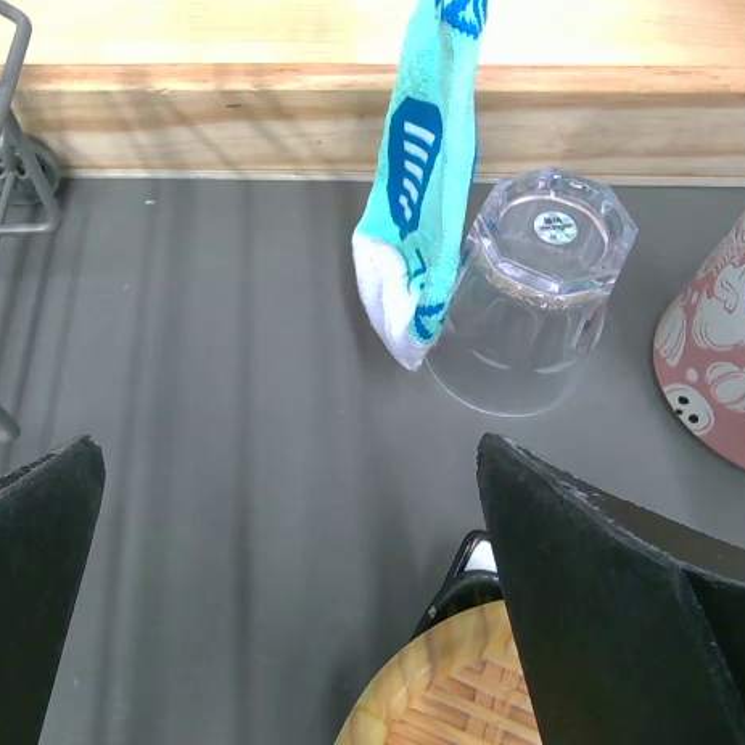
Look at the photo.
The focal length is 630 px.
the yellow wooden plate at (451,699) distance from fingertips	7.1 cm
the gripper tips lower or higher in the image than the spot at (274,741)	higher
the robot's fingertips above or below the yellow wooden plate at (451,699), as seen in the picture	above
